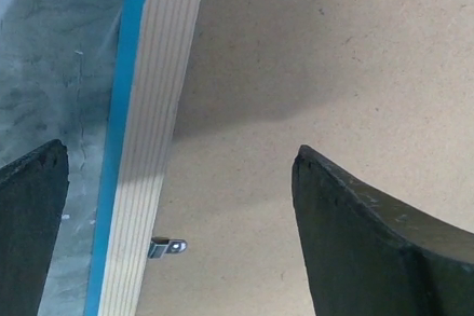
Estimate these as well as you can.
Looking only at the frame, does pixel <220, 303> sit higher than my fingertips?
No.
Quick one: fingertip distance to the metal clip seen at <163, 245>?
About 6.2 cm.
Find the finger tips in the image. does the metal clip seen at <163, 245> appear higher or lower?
Lower.
